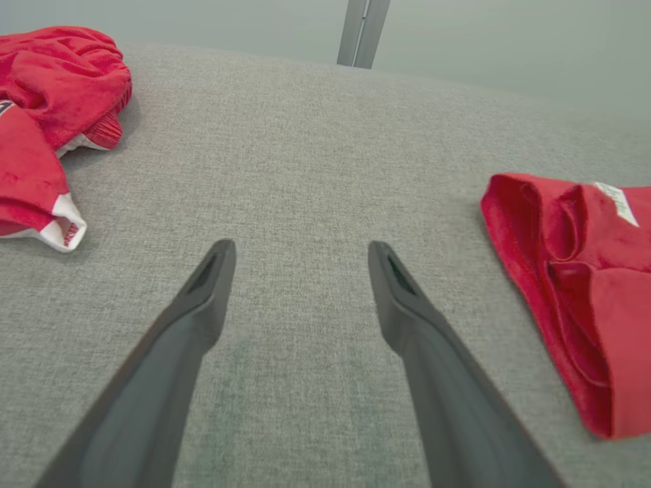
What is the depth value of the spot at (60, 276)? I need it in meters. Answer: Somewhere near 0.138 meters.
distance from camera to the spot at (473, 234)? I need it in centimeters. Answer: The spot at (473, 234) sits about 20.5 centimeters away.
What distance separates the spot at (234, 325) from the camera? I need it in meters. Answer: It's 0.142 meters away.
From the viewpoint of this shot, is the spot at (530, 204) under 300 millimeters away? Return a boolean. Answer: true
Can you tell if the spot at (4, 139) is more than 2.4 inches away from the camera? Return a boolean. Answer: true
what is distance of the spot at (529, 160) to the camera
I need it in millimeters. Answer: The depth is 273 millimeters.
